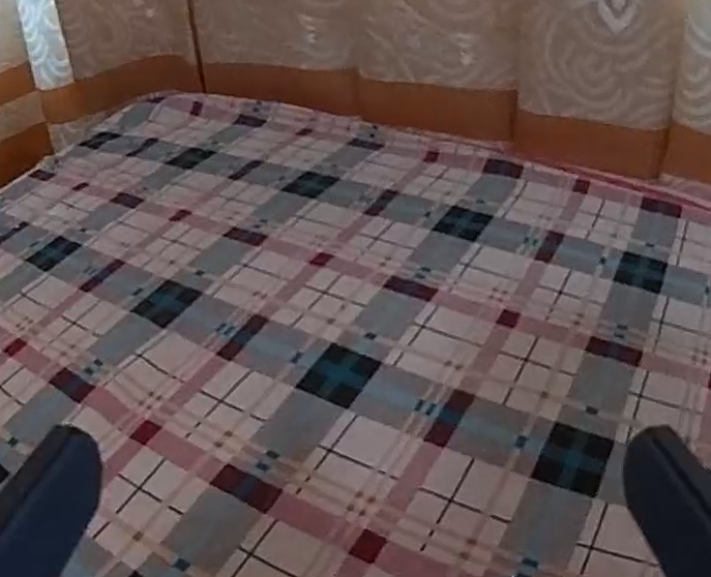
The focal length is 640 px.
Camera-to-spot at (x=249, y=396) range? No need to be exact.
211 mm.

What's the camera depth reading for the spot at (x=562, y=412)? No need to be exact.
199 mm.

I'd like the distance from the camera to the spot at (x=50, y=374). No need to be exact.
221 mm.

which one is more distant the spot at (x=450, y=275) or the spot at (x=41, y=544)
The spot at (x=450, y=275).

